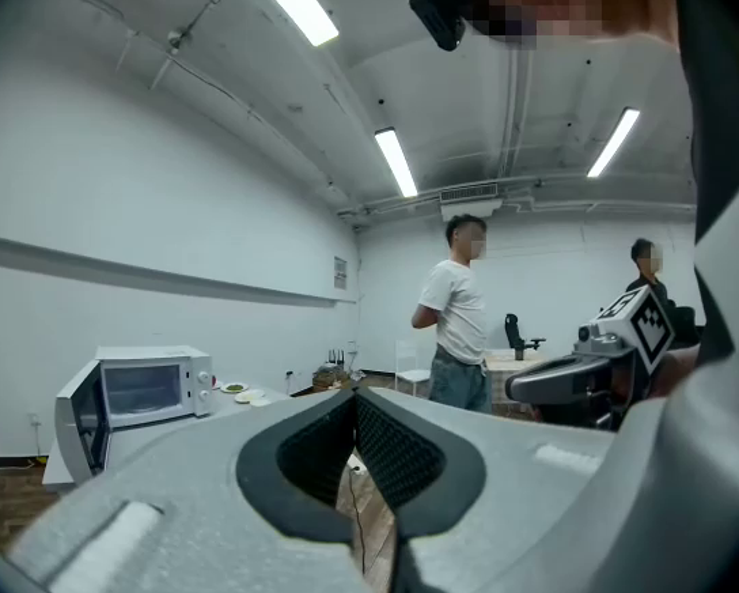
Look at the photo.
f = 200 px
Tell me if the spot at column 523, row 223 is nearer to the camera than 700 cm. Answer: Yes.
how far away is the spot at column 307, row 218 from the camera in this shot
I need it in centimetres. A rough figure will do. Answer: Close to 277 cm.
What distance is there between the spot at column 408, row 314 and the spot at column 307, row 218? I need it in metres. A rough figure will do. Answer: Best guess: 2.36 m.
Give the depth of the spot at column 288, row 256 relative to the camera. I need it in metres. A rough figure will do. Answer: Around 2.42 m.
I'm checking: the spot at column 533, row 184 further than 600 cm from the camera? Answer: No.
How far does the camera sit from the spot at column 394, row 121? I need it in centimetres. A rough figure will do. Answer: Maybe 197 cm.
